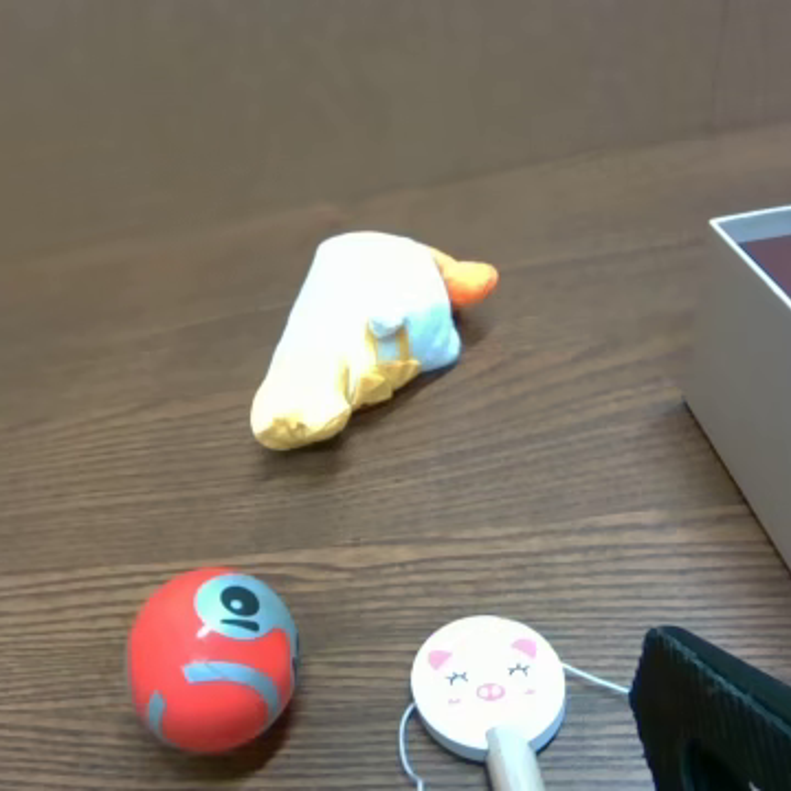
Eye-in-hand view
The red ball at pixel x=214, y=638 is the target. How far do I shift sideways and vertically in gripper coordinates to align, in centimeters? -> left 2.4 centimeters, then down 9.2 centimeters
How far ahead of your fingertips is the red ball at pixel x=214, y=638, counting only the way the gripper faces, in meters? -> roughly 0.095 meters
